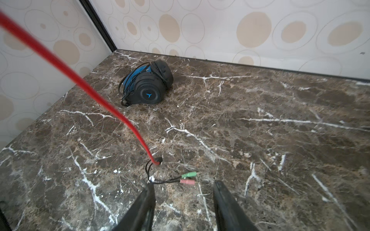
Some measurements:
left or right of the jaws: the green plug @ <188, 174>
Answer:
Right.
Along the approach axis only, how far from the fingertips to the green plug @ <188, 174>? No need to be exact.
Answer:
~15 centimetres.
